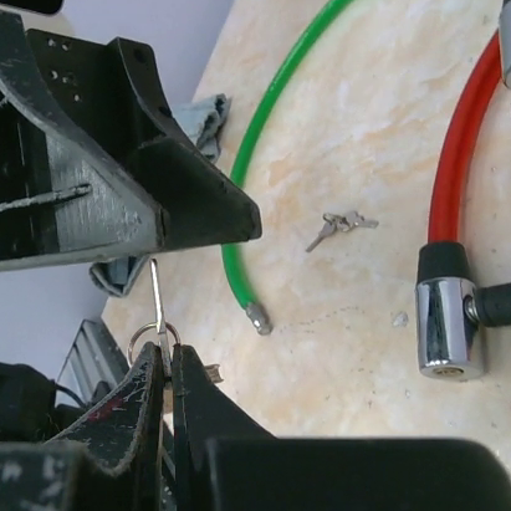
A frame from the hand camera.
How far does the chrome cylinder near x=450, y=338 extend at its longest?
Around 4.3 centimetres, longest side.
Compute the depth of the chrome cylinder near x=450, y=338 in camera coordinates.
About 19.9 centimetres from the camera.
